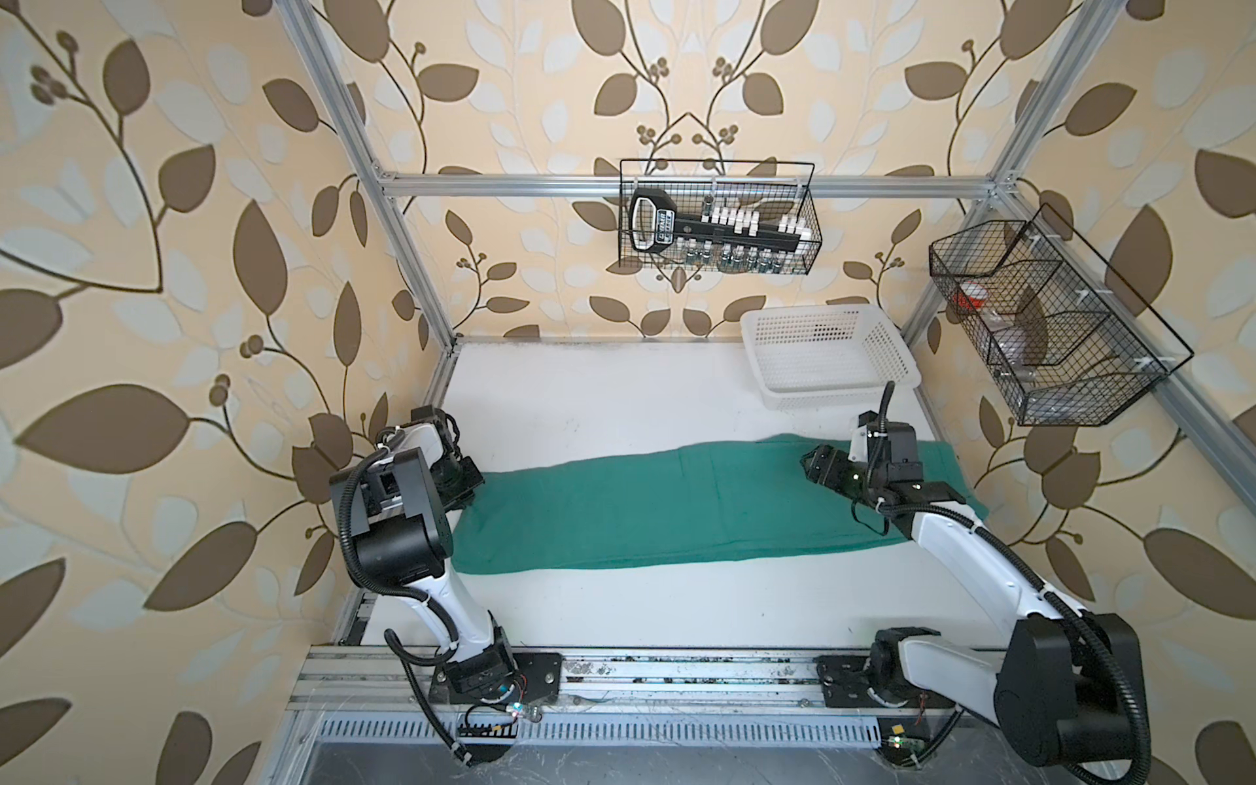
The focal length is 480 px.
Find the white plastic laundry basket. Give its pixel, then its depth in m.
(840, 354), 1.198 m
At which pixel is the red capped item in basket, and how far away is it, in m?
(971, 292), 0.890 m
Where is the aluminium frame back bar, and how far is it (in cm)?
(393, 186), 92.7 cm
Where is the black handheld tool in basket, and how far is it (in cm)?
(656, 223), 86.1 cm
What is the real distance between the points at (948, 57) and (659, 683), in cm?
111.1
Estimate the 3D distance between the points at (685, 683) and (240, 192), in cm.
95.8
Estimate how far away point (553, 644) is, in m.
0.793
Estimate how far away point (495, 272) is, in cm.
110.7
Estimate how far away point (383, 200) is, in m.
0.944
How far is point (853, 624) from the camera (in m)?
0.809
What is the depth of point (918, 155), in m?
0.905
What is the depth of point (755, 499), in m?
0.947
